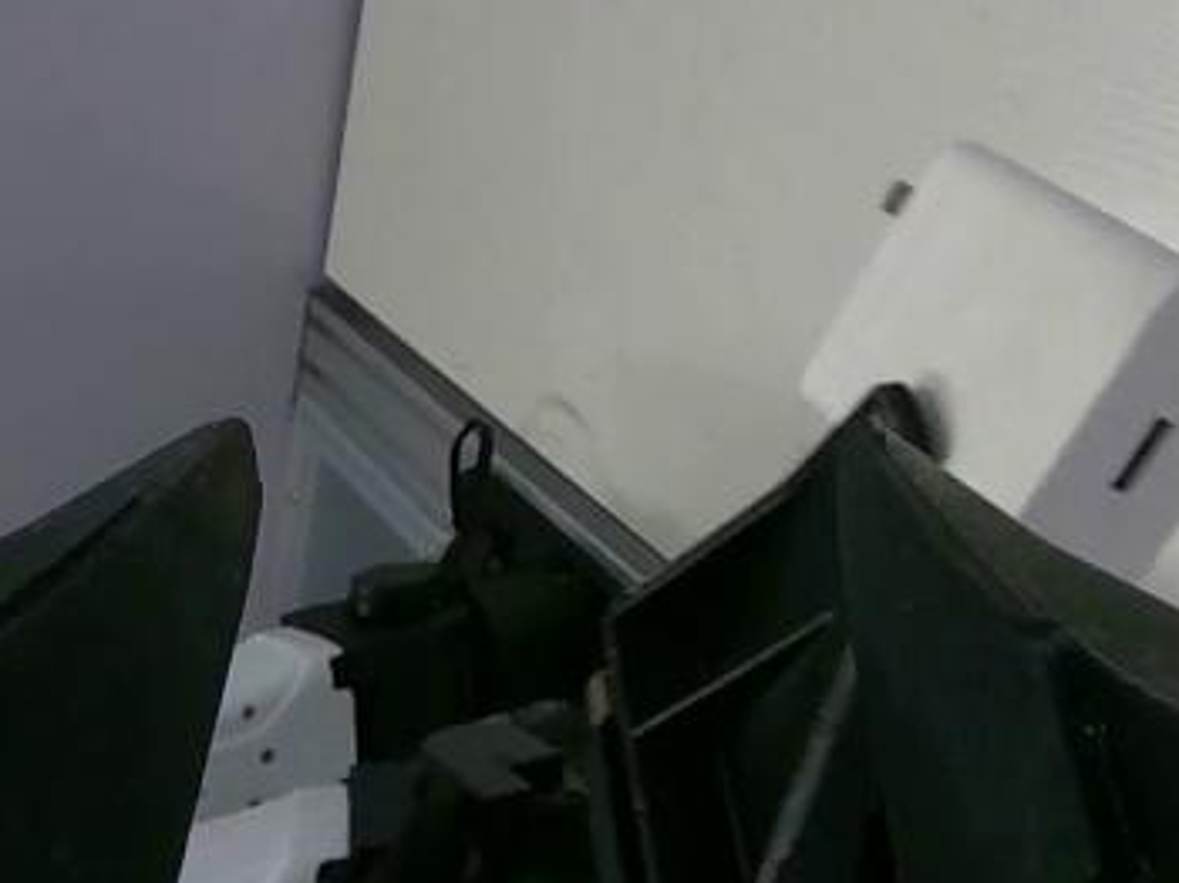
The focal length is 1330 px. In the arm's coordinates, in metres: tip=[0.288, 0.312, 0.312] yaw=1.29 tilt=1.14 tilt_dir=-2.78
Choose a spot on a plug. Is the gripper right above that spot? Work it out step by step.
Plug: at (1089, 369)
Where the gripper would land: (978, 390)
Gap right in the picture ≈ 0.018 m
Gap up in the picture ≈ 0.005 m
Picture right, in the arm's axes = (cos(yaw), sin(yaw)) = (cos(1.29), sin(1.29)) = (0.277, 0.961)
Picture up, in the arm's axes = (-sin(yaw), cos(yaw)) = (-0.961, 0.277)
Move = gap right × picture right + gap up × picture up = 0.018 × (0.277, 0.961) + 0.005 × (-0.961, 0.277) = (0.000, 0.019) m
New position = tip + move = (0.288, 0.312) + (0.000, 0.019) = (0.288, 0.331) m
Length of the move = √(0.000² + 0.019²) = 0.019 m
Lined up (within 0.02 m)? 0.019 < 0.02, so yes
